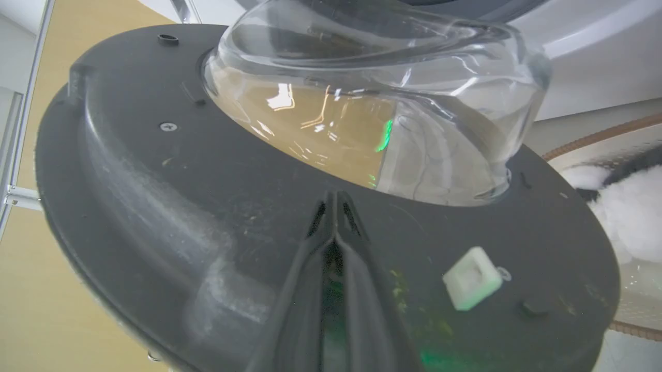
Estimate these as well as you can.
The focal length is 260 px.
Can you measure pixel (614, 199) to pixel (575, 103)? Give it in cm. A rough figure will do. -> Roughly 23 cm.
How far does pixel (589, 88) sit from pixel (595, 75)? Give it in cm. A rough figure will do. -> Roughly 4 cm.
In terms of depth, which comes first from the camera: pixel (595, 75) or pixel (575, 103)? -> Pixel (595, 75).
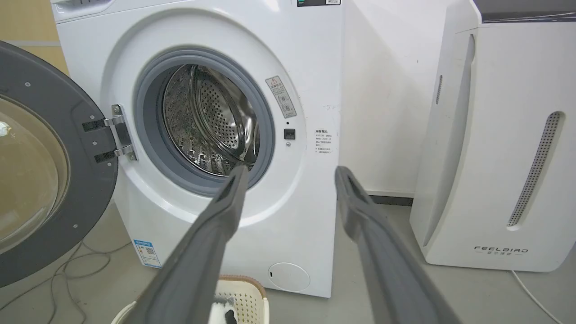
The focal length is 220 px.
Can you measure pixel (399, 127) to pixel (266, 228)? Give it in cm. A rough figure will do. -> Roughly 64 cm.
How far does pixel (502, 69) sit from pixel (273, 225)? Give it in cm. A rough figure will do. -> Roughly 58 cm.
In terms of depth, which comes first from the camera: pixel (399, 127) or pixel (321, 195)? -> Pixel (321, 195).
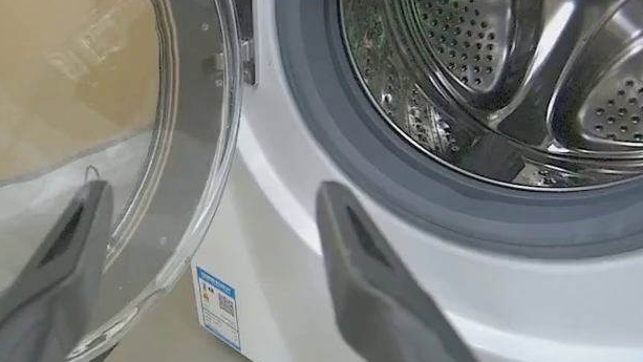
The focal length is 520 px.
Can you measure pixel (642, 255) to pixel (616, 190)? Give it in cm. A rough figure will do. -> Roughly 4 cm.
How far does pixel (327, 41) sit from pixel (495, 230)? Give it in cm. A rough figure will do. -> Roughly 20 cm.
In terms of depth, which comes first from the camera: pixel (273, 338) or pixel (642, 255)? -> Pixel (642, 255).
